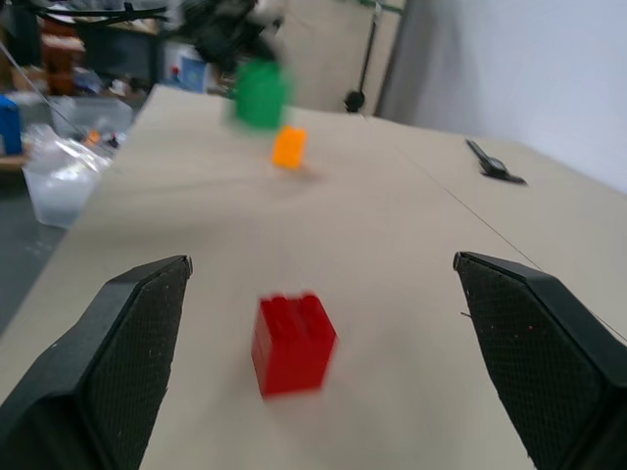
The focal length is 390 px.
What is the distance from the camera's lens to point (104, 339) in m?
0.062

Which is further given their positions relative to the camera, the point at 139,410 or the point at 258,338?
the point at 258,338

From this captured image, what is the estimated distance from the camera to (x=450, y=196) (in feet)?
1.608

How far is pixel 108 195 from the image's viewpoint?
32.5cm

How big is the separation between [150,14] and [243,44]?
0.099m

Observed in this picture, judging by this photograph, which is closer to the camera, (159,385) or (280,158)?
(159,385)

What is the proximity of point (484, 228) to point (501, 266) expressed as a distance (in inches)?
14.70

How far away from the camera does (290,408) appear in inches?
7.40

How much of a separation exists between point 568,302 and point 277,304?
0.130 m

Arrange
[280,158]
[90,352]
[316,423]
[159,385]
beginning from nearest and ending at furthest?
[90,352]
[159,385]
[316,423]
[280,158]

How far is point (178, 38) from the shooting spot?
0.340 meters

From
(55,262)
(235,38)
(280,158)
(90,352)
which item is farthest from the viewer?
(280,158)

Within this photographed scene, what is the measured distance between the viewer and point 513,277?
79mm

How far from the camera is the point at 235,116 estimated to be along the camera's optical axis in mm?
366

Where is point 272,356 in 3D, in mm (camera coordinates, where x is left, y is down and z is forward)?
(15, 54, 170)

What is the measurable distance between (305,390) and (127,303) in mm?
144

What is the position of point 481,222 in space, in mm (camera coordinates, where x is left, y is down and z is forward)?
(-200, -13, 436)

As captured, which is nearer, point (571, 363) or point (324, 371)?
point (571, 363)

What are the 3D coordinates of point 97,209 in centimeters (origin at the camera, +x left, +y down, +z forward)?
(16.6, -2.0, 30.5)

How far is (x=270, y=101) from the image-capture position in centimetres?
35.9

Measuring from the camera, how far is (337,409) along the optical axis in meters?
0.192
